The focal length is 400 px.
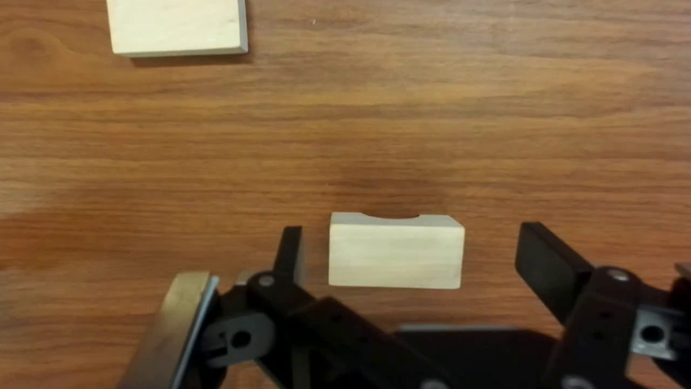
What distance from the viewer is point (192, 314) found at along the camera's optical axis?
0.10 meters

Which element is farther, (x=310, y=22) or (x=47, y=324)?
(x=47, y=324)

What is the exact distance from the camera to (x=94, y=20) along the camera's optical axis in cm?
19.7

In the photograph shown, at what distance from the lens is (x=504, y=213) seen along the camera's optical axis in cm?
20.9

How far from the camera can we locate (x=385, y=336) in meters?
0.09

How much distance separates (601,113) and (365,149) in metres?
0.12

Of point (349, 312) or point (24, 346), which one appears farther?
point (24, 346)

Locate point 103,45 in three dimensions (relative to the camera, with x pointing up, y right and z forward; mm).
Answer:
(76, -121, 199)

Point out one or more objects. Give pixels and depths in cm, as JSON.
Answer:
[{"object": "wooden block", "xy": [397, 256], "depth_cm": 17.5}]

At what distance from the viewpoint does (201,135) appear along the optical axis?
0.21m

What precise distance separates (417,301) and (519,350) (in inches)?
5.21

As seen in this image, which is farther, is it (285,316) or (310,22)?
(310,22)

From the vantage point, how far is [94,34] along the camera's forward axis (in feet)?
0.65

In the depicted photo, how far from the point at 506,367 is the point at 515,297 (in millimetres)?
146

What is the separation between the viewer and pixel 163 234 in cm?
21.6

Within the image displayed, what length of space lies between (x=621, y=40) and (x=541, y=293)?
137 millimetres

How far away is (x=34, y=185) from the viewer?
21.2 cm

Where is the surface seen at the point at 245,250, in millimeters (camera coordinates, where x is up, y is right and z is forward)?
(-30, -55, 217)
